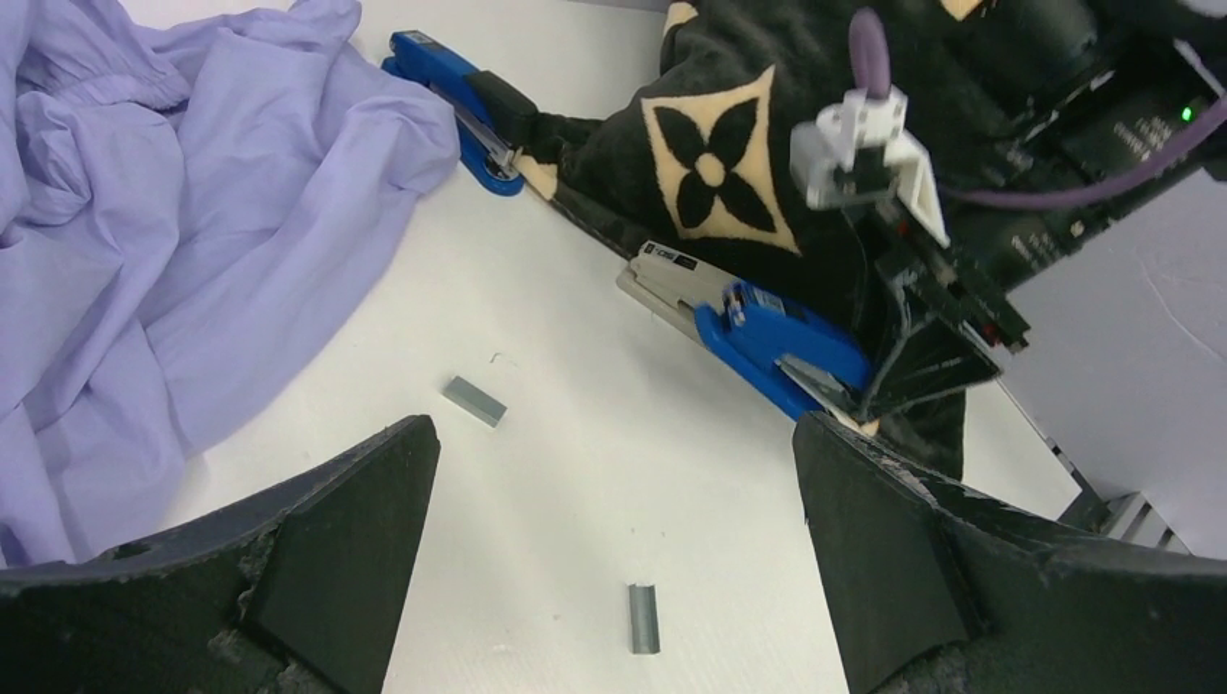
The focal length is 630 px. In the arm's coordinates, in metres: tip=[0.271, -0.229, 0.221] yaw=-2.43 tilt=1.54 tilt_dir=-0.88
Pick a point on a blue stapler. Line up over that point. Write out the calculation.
Blue stapler: pixel (497, 112)
Going straight down, the gripper lands at: (443, 628)
Error right in the picture ≈ -0.028 m, after correcting for the viewing angle (in raw pixels, the point is right of the landing spot)
Error up in the picture ≈ 0.327 m
Picture right, in the arm's axes = (cos(yaw), sin(yaw)) = (cos(-2.43), sin(-2.43)) = (-0.757, -0.653)
Picture up, in the arm's axes = (-sin(yaw), cos(yaw)) = (0.653, -0.757)
Move = error right * picture right + error up * picture up = -0.028 * (-0.757, -0.653) + 0.327 * (0.653, -0.757) = (0.235, -0.229) m
Target = tip + move = (0.271, -0.229) + (0.235, -0.229) = (0.506, -0.458) m
Distance to move = sqrt(0.235^2 + (-0.229)^2) = 0.328 m
Lined up before the move (within 0.02 m)? 0.328 >= 0.02, so no
